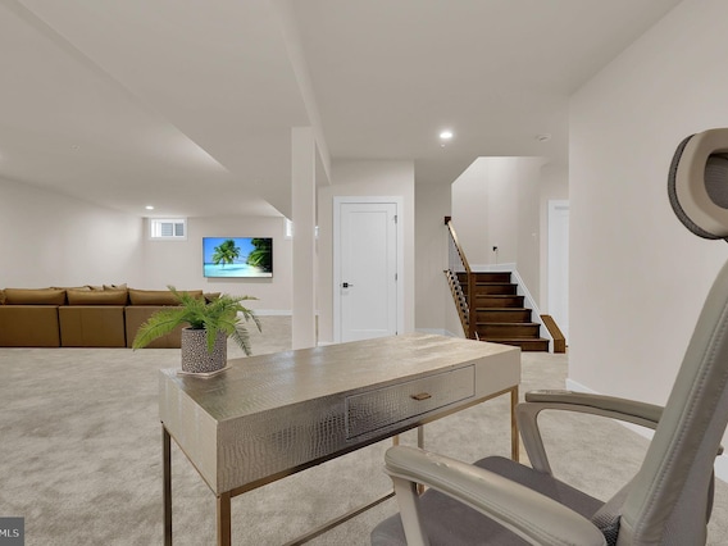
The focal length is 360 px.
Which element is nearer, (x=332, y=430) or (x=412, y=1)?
(x=332, y=430)

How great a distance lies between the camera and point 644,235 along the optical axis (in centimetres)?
252

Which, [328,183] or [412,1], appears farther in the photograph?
[328,183]

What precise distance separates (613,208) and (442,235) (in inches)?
150

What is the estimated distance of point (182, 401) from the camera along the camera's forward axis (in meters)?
0.98

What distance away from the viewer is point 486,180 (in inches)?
308

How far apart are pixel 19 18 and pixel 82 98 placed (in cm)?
113

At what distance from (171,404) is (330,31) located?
2.49m

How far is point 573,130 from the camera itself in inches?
130

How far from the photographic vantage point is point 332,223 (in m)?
5.06

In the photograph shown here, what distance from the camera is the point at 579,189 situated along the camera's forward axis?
3172 millimetres

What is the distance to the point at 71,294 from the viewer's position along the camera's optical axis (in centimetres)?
521

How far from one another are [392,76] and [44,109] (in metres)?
3.44

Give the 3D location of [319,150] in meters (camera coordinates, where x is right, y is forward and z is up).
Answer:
(-0.47, 3.79, 1.28)

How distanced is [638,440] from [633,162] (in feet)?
6.09

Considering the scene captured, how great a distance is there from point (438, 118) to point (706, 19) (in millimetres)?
2046

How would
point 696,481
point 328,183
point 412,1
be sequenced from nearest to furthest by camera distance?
1. point 696,481
2. point 412,1
3. point 328,183

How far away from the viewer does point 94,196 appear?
7542mm

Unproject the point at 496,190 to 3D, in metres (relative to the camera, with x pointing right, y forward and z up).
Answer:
(2.61, 7.39, 1.64)

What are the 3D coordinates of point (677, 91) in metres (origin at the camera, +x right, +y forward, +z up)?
(1.89, 2.31, 1.10)

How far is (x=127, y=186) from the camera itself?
6.74 meters

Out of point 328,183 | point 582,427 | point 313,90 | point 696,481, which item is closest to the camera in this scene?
point 696,481

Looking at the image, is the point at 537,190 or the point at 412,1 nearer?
the point at 412,1
